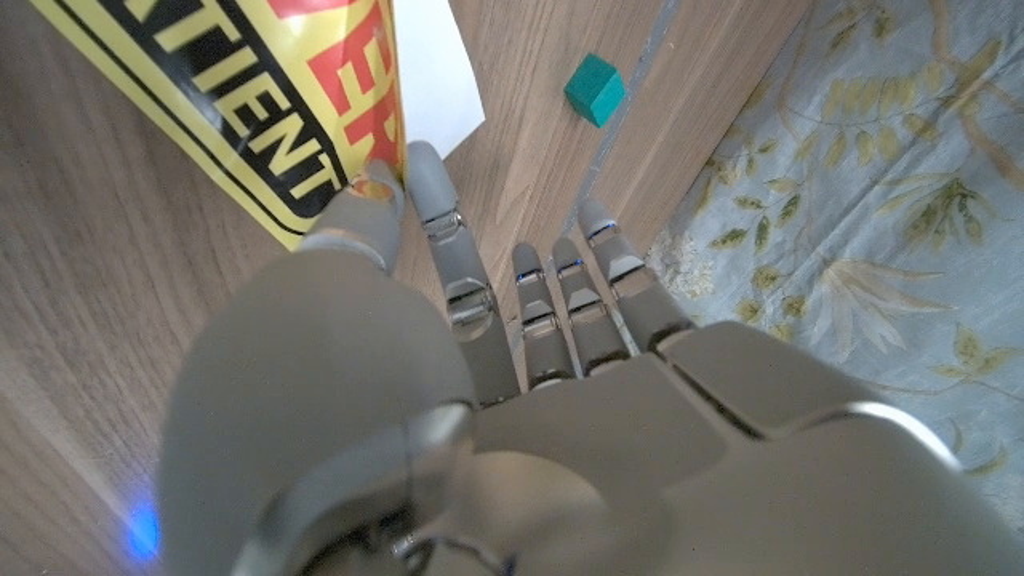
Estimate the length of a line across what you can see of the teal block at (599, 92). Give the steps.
Real size: about 3.4 cm
Edges: (574, 74), (618, 106)
Size in the image = sqrt((618 - 574)^2 + (106 - 74)^2) = 54 px
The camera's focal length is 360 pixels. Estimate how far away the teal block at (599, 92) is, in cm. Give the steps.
Distance = focal length * real size / size in the image = 360 * 3.4 / 54 = 22.7 cm
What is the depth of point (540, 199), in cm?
29.8
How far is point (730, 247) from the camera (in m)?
0.476
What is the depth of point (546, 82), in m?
0.224
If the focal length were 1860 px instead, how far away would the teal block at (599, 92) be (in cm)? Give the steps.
Distance = focal length * real size / size in the image = 1860 * 3.4 / 54 = 117.1 cm
